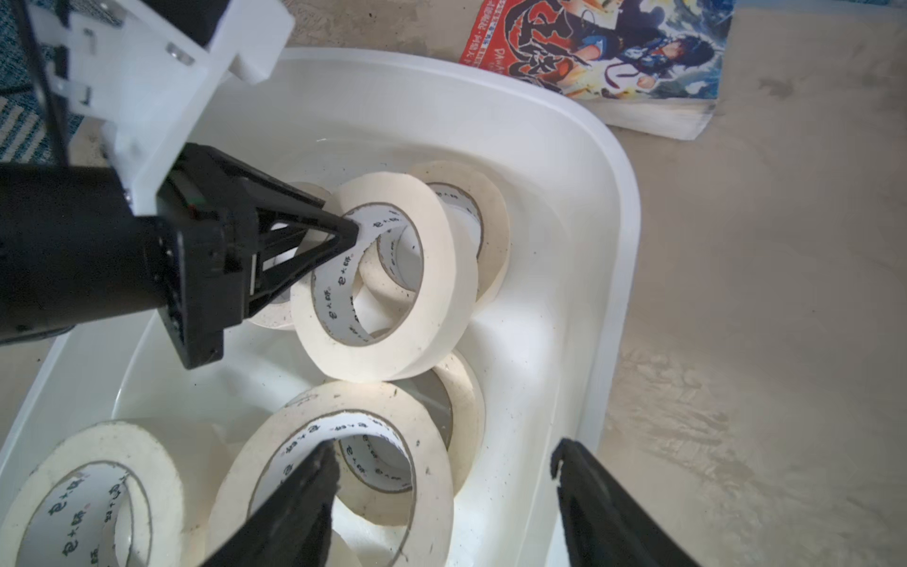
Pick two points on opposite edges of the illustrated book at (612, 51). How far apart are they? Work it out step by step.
True size ≈ 20.7 cm
Edge pixels: (473, 25), (721, 72)
Apparent size = √((721 - 473)² + (72 - 25)²) = 252 px
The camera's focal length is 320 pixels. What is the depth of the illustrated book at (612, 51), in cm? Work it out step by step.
Distance = focal length × true size / apparent size = 320 × 20.7 / 252 = 26.3 cm
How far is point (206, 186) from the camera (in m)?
0.128
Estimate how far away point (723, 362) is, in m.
0.215
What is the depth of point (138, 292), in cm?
13.1
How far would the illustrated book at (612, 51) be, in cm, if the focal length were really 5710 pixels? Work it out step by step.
Distance = focal length × true size / apparent size = 5710 × 20.7 / 252 = 469.0 cm
